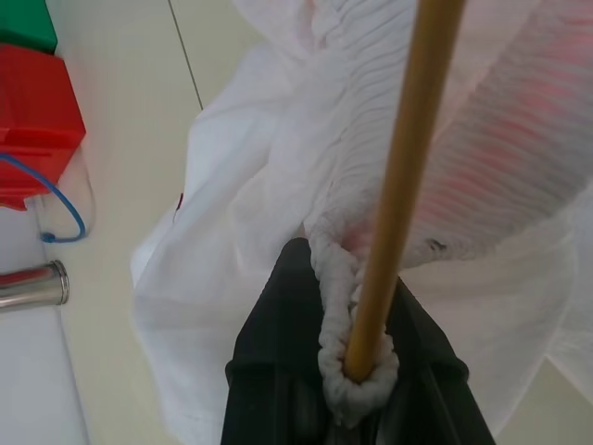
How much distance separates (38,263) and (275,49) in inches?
19.88

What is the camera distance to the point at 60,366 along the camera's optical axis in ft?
1.612

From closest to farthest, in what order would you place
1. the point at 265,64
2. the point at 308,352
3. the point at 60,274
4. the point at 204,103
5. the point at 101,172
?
the point at 308,352 → the point at 265,64 → the point at 204,103 → the point at 101,172 → the point at 60,274

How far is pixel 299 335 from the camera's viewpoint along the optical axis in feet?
0.195

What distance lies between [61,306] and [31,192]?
6.47 inches

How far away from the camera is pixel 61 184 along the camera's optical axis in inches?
17.91

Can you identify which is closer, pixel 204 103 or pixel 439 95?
pixel 439 95

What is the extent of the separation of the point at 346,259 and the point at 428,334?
0.019 metres

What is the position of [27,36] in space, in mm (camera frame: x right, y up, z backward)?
(-295, 207, -398)

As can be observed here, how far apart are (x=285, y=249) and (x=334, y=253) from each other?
1.1 centimetres

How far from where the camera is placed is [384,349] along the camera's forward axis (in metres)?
0.061

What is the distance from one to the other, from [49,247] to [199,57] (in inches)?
15.59

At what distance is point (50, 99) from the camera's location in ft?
1.248

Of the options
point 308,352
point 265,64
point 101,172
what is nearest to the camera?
point 308,352

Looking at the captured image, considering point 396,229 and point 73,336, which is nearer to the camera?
point 396,229

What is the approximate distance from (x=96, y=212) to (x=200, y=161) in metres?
0.282

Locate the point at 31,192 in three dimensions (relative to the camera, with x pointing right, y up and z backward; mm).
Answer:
(-327, 39, -448)

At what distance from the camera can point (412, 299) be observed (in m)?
0.067

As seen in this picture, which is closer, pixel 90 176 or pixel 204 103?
pixel 204 103

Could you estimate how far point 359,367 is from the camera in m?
0.059

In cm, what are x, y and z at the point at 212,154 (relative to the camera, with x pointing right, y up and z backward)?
(-3.9, 3.3, -17.4)

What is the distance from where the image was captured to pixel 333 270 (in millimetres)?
66

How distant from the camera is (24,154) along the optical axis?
36.9cm
